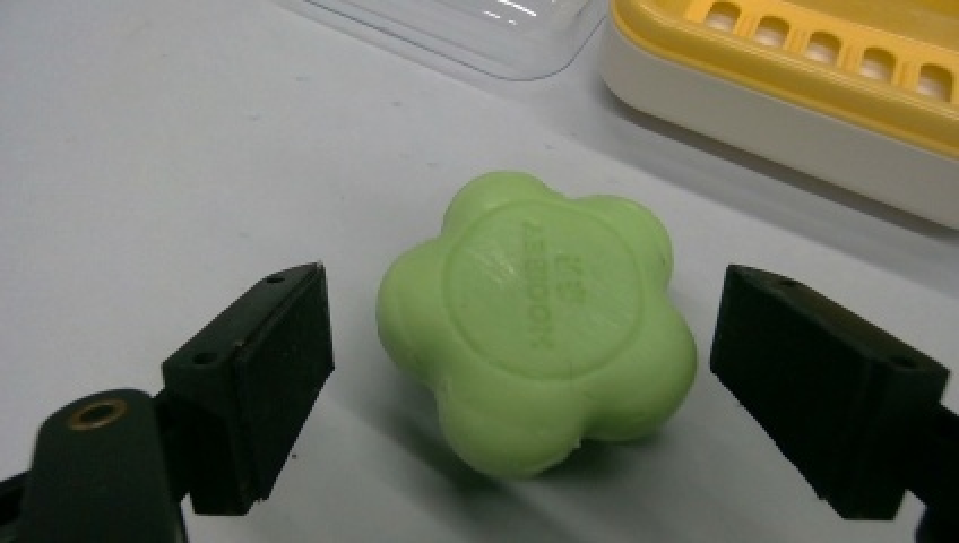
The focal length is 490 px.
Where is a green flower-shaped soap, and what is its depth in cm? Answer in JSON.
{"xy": [539, 326], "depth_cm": 8.9}
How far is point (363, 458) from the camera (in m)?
0.112
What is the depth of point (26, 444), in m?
0.106
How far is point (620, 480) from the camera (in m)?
0.110
